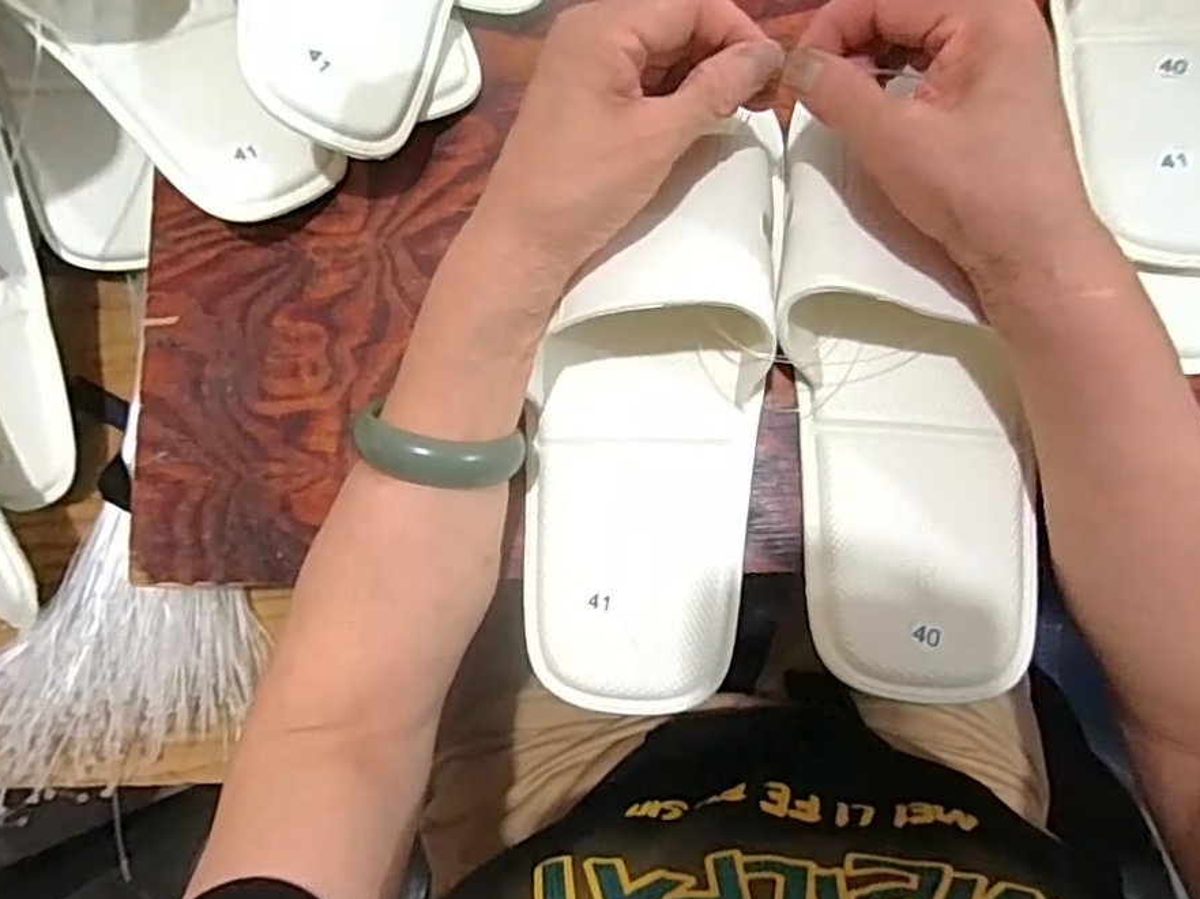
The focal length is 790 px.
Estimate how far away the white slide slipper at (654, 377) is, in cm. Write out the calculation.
Opposite edges: (740, 112), (654, 717)
Actual size across the line of sight: about 25.6 cm
Size in pixels = sqrt((740 - 654)^2 + (717 - 112)^2) = 611 px
Distance = focal length * actual size / size in pixels = 790 * 25.6 / 611 = 33.1 cm
